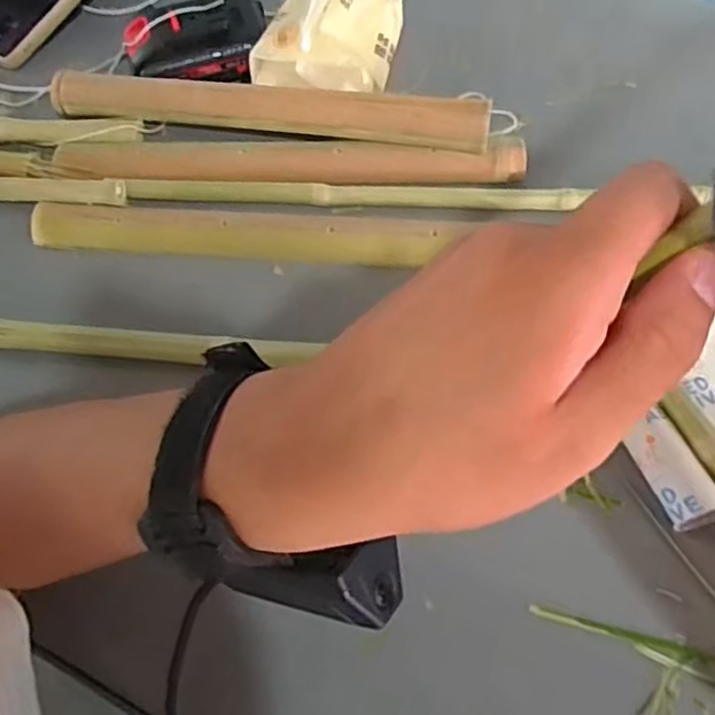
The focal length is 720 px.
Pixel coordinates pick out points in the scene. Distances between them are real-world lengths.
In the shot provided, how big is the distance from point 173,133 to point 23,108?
13.2 cm

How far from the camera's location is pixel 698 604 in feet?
1.276

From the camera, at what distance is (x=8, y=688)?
12.38 inches

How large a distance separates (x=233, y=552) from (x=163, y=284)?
292mm

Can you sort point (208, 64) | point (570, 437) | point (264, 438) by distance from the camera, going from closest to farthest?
1. point (570, 437)
2. point (264, 438)
3. point (208, 64)

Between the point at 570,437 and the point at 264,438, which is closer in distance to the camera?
the point at 570,437

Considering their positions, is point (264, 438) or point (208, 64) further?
point (208, 64)

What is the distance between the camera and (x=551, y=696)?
1.216 feet

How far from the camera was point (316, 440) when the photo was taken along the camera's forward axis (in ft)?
0.695

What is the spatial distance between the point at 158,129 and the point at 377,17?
190 millimetres

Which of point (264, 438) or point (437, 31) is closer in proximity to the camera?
point (264, 438)

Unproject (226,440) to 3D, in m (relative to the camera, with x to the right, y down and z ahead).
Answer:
(-0.042, 0.024, 0.231)

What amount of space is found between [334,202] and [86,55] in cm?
31.7

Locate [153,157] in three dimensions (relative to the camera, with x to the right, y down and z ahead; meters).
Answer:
(-0.151, -0.149, 0.507)

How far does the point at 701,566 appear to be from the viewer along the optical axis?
398 millimetres

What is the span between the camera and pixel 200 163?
50.5cm

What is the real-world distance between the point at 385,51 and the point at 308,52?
0.257 ft

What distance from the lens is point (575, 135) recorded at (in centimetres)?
52.8

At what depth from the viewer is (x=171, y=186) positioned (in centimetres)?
50.2

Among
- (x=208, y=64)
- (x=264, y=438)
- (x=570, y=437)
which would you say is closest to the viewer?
(x=570, y=437)

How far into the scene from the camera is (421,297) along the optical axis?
0.207 metres

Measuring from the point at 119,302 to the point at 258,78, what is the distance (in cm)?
19.7

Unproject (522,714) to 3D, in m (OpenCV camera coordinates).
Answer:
(0.075, 0.162, 0.367)
